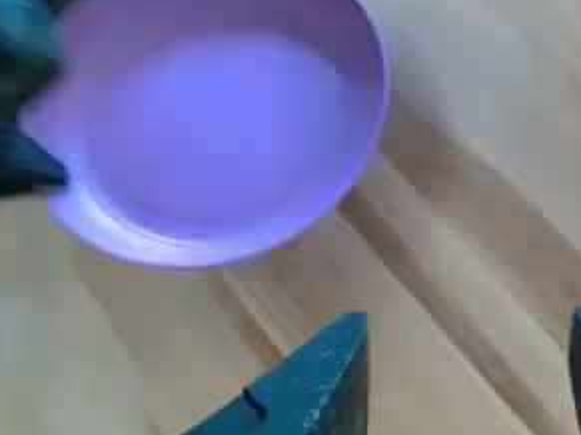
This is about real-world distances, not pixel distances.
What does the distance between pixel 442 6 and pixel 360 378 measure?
350 mm

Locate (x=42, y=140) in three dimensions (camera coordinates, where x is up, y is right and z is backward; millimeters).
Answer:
(41, -129, -375)

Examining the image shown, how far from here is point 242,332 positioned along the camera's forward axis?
1.420 ft

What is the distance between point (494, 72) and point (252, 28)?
0.144 metres

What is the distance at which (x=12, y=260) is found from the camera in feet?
1.765

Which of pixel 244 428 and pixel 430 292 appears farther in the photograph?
pixel 430 292

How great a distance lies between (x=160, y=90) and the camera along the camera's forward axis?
39.3 cm

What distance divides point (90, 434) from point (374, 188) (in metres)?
0.266

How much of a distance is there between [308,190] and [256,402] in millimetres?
283

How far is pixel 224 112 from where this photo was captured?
382mm

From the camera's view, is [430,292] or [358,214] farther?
[358,214]

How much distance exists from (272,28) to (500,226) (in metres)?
0.175

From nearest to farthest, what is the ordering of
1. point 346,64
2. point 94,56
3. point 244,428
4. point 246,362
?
point 244,428, point 346,64, point 94,56, point 246,362

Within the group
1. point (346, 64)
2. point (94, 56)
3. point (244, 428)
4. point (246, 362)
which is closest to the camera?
point (244, 428)

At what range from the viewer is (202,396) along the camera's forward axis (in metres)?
0.441

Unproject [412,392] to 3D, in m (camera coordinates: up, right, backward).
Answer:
(-0.102, 0.072, -0.372)

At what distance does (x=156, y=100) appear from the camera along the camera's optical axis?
1.284 ft

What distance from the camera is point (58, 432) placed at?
49.6cm

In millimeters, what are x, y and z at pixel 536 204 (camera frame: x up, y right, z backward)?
(8, 139, -350)

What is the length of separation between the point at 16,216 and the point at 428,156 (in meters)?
0.330

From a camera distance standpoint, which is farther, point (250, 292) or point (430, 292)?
point (250, 292)

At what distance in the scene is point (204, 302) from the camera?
0.450 m

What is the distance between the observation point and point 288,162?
1.195 ft
